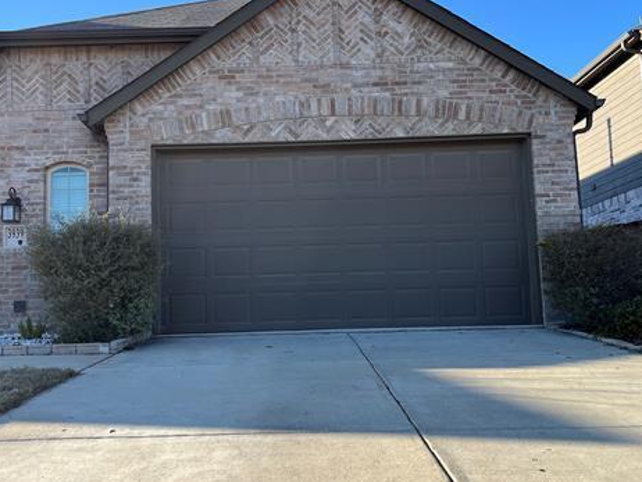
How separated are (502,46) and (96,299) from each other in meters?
7.10

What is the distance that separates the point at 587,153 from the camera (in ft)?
54.8

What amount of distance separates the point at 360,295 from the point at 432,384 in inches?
167

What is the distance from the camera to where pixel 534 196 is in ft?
30.8

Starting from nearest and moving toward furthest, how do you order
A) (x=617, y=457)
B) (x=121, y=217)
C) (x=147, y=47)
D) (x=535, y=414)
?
(x=617, y=457) → (x=535, y=414) → (x=121, y=217) → (x=147, y=47)

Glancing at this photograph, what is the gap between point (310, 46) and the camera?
9.58 metres

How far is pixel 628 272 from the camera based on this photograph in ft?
27.6

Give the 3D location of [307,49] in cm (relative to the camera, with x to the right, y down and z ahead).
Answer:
(-22, -308, 956)

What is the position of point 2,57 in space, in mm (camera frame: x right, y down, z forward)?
(-5586, -3215, 10105)

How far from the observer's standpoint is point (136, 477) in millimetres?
3055

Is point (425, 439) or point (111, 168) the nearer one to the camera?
point (425, 439)

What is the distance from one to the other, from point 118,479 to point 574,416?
9.65 ft

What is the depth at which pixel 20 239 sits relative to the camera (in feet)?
31.7

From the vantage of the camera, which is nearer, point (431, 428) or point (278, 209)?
point (431, 428)

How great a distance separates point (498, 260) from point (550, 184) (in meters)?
1.42

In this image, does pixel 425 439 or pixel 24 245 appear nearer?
pixel 425 439

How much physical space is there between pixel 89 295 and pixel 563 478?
6.22 metres

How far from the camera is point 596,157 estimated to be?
1612 cm

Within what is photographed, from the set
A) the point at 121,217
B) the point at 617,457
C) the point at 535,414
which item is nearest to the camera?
the point at 617,457

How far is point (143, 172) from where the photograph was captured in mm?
9140

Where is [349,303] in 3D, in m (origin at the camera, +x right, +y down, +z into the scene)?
(0.43, 0.97, 9.30)

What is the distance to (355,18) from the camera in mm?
9685

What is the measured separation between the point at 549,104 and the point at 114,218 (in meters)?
6.93
